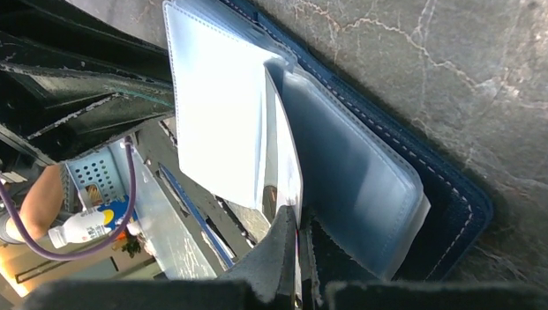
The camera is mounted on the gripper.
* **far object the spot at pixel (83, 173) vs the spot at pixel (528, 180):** The spot at pixel (83, 173).
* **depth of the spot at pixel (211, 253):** 344 mm.
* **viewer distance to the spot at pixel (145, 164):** 467 mm.
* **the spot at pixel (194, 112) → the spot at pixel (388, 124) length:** 97 mm.
